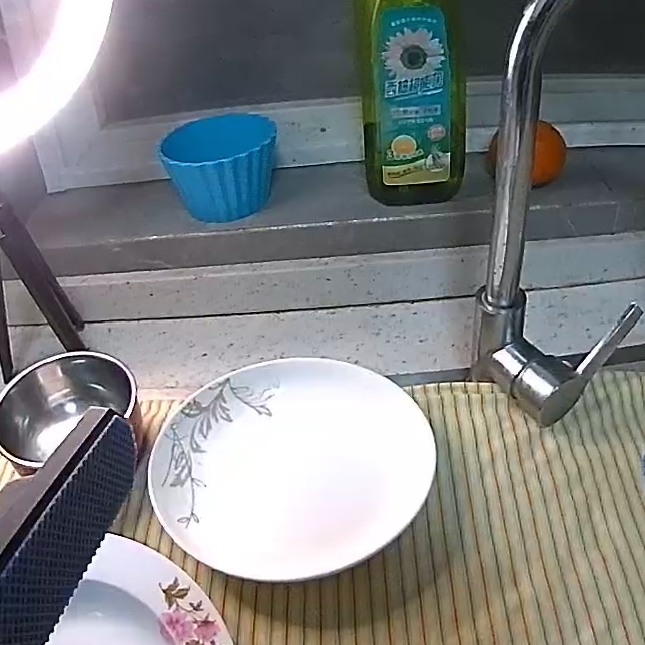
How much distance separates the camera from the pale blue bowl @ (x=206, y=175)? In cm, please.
51.1 cm
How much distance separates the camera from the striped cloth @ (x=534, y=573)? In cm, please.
31.1 cm
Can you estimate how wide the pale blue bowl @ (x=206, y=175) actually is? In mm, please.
95 mm
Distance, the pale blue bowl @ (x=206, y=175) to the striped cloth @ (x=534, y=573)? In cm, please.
39.8 cm
